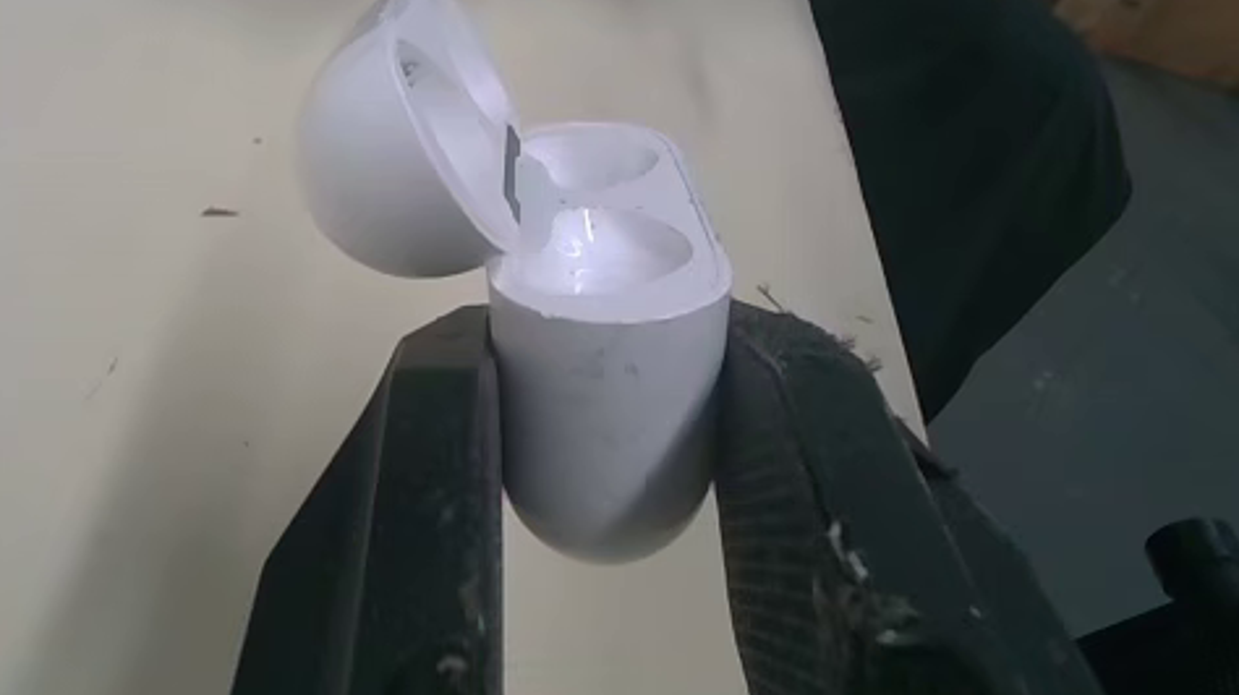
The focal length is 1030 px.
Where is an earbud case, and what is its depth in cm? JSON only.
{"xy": [581, 215], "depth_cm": 8.5}
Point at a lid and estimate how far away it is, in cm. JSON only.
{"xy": [406, 121], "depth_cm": 7.6}
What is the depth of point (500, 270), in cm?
8.3
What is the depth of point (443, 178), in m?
0.078
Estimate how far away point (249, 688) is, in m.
0.059
